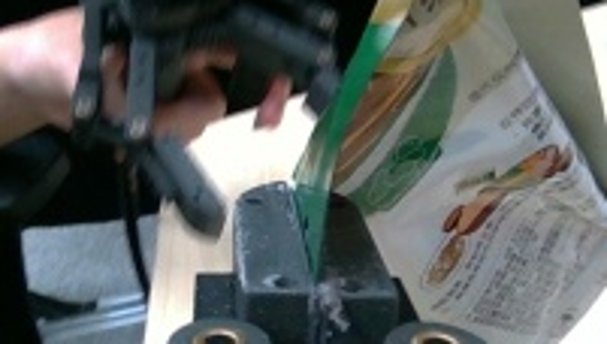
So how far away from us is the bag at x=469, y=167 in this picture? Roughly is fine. 15 cm.
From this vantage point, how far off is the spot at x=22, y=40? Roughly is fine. 33 cm.
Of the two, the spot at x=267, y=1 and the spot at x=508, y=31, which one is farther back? The spot at x=267, y=1.
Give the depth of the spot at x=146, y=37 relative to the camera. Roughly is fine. 26 cm.
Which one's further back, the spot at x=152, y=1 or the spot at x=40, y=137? The spot at x=40, y=137.
